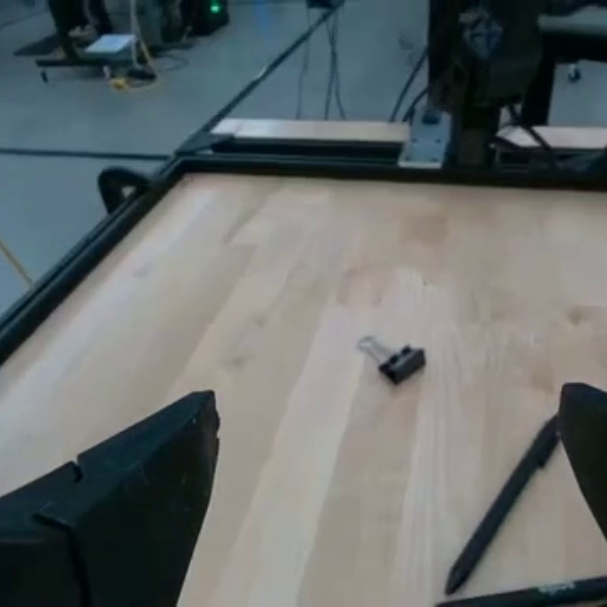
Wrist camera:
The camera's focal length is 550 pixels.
Q: If the black pen @ (x=537, y=456) were knocked straight sideways toward the closer of the photo's left and right edges, which edge would it head for, left or right?
A: Right
Q: To slide the small black clip @ (x=402, y=361) to the horizontal centre of the photo, which way should it move, right or left?
A: Left
Q: In the camera's image, would moving the black pen @ (x=537, y=456) straight to the right head it toward the small black clip @ (x=402, y=361)?
A: No
